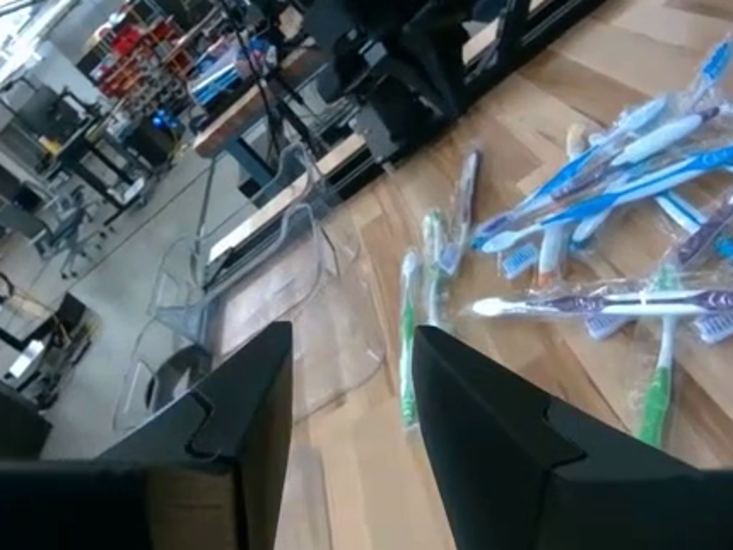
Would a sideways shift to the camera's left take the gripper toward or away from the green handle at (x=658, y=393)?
Away from.
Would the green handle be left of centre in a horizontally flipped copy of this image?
Yes.
